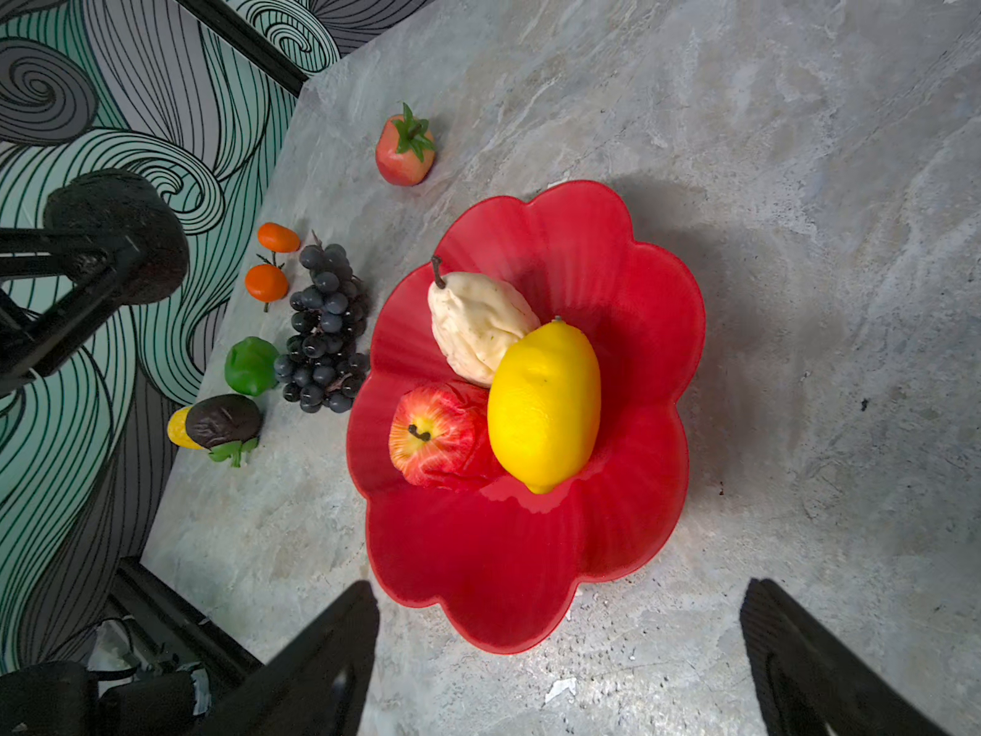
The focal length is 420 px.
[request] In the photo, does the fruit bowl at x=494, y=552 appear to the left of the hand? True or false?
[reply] true
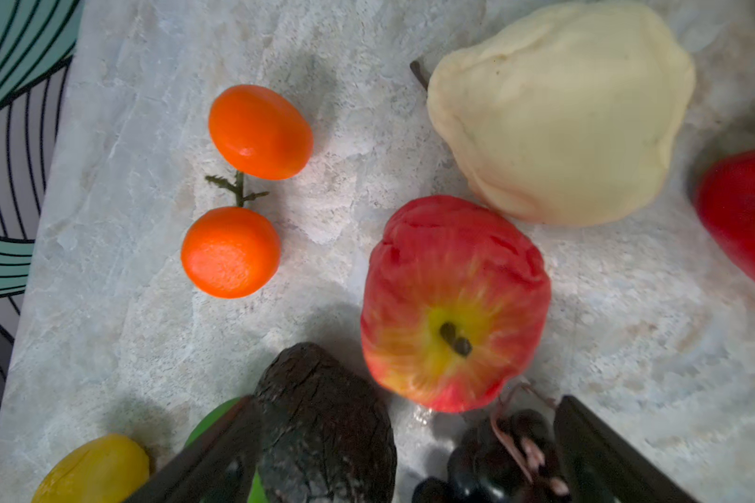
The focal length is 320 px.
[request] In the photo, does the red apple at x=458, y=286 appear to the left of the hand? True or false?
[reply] false
